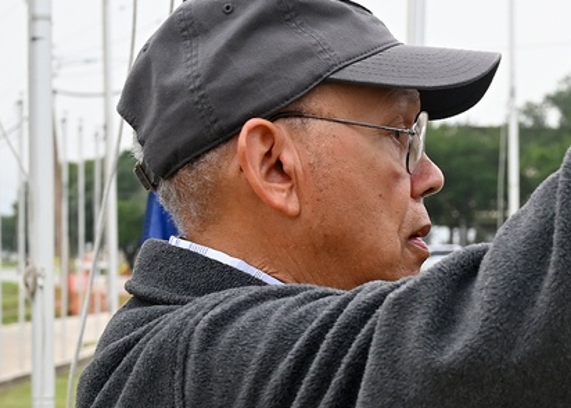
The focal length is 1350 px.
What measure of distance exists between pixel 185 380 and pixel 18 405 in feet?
54.1

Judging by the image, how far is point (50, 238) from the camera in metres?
5.65

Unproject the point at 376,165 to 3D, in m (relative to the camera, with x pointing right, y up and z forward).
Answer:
(0.11, 0.04, 1.57)

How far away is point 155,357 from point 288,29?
410mm

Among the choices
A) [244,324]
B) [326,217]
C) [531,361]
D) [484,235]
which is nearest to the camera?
[531,361]

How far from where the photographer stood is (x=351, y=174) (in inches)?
61.3

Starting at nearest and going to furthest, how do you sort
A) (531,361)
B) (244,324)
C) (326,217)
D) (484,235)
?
1. (531,361)
2. (244,324)
3. (326,217)
4. (484,235)

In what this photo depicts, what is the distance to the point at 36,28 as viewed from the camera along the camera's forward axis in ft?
18.0

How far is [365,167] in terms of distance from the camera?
156 cm

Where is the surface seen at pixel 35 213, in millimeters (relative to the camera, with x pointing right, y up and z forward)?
(-991, -38, 5540)

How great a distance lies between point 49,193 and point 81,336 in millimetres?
1398

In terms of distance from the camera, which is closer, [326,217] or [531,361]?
[531,361]

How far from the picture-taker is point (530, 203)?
114 cm

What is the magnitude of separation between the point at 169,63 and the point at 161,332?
345mm

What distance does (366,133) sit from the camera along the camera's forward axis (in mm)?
1562

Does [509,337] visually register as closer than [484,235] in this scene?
Yes

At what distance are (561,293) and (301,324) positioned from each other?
309 millimetres

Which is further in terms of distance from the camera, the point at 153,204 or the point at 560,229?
the point at 153,204

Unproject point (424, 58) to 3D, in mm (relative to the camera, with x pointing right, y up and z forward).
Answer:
(163, 170, 1583)

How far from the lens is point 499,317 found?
1068 millimetres

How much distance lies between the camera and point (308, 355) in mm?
1221

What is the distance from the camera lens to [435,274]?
115 centimetres

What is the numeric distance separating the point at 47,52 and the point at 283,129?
13.3 feet
